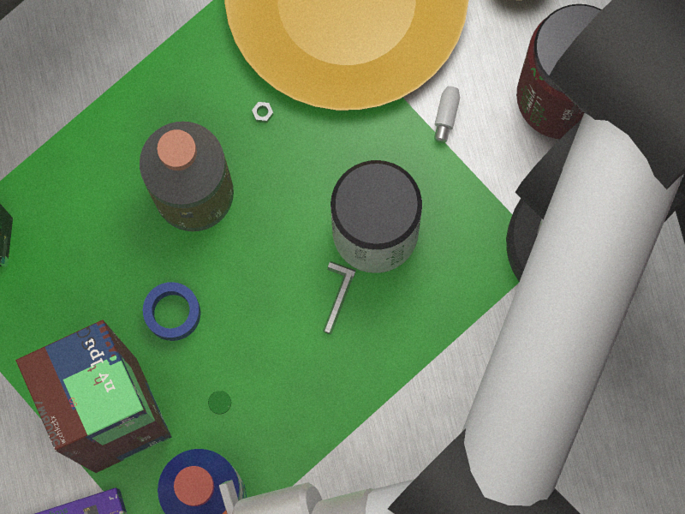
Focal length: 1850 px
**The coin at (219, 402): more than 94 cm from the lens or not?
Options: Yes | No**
Yes

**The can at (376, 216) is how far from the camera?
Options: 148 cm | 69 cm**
148 cm

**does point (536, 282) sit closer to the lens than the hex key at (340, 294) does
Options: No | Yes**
Yes

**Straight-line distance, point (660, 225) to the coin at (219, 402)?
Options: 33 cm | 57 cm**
57 cm

